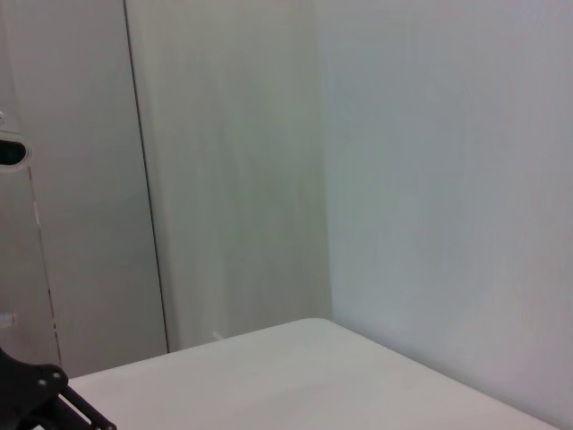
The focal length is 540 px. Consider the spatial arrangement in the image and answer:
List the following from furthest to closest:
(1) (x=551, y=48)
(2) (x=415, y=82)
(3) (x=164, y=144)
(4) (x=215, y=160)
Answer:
(3) (x=164, y=144), (4) (x=215, y=160), (2) (x=415, y=82), (1) (x=551, y=48)

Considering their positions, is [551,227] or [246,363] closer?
[551,227]

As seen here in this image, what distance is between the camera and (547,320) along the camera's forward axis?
50.0cm

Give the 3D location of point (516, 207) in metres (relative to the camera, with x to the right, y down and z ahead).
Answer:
(0.207, -0.009, 0.506)

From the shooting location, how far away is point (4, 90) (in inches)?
64.17

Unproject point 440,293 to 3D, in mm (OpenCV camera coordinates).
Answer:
(166, 86, 610)

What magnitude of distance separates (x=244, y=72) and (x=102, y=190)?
875 mm

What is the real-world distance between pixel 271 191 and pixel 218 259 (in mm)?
388

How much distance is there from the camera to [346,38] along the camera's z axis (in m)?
0.668

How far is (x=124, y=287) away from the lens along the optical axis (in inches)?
74.82

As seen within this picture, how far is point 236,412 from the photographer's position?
1.866ft

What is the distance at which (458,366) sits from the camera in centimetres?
60.8

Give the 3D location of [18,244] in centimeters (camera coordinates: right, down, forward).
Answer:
(-86.0, 8.6, 171.8)

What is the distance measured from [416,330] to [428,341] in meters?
0.020

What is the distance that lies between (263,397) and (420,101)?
0.363 m

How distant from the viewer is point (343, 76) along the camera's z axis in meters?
0.687

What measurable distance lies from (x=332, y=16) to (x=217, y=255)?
0.901m

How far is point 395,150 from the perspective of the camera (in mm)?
631

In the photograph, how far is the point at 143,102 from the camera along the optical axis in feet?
5.780

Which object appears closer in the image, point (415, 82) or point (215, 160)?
point (415, 82)

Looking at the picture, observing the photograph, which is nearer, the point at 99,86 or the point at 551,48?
the point at 551,48

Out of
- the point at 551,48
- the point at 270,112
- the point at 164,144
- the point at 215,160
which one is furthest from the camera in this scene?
the point at 164,144

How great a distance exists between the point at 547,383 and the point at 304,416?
234 mm
